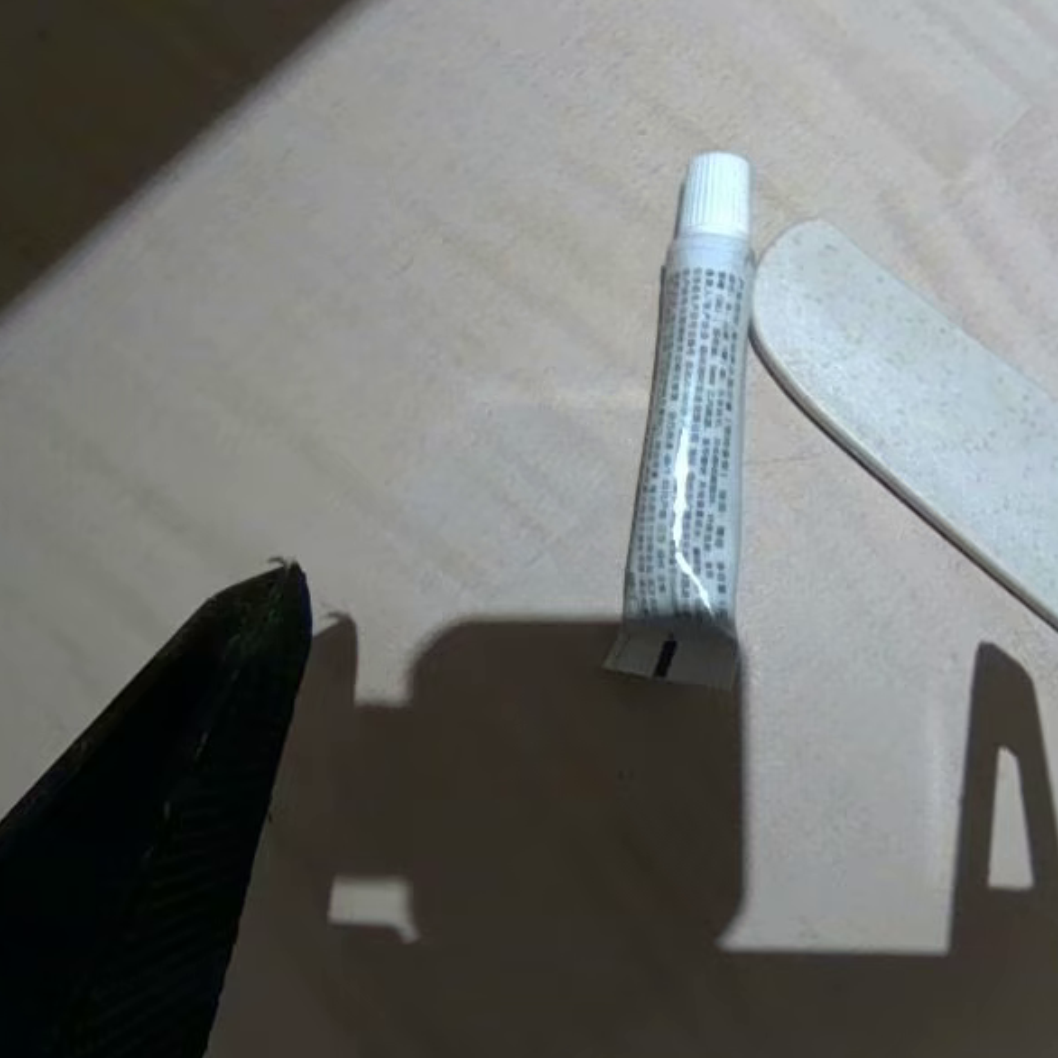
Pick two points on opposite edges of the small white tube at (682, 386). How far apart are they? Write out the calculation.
Actual size: about 7.1 cm
Opposite edges: (671, 682), (692, 160)
Size in pixels = sqrt((692 - 671)^2 + (682 - 160)^2) = 522 px
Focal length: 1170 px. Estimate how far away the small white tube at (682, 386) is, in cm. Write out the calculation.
Depth = focal length * actual size / size in pixels = 1170 * 7.1 / 522 = 15.9 cm
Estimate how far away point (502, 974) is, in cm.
16.0
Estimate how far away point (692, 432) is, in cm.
15.3
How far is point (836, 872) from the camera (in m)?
0.162
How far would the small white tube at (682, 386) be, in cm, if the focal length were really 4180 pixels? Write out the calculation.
Depth = focal length * actual size / size in pixels = 4180 * 7.1 / 522 = 56.9 cm
